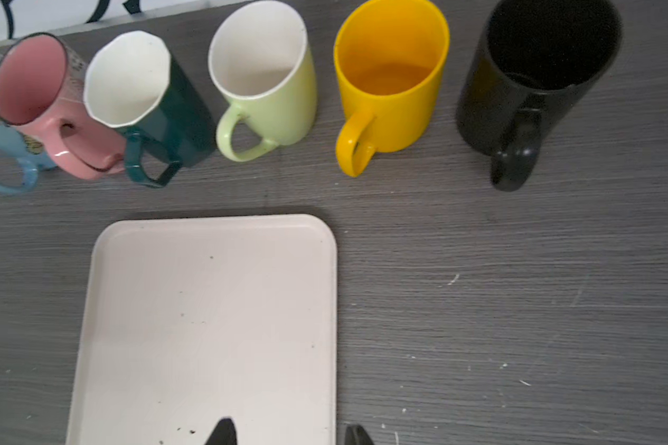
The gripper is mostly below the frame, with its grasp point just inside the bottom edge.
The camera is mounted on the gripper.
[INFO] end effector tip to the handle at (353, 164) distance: 22.8 centimetres.
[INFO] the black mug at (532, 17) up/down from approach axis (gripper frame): 10.7 centimetres up.
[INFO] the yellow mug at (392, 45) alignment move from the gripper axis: 9.0 centimetres to the right / 9.0 centimetres up.
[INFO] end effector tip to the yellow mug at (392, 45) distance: 30.1 centimetres.
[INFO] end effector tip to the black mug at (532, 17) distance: 32.2 centimetres.
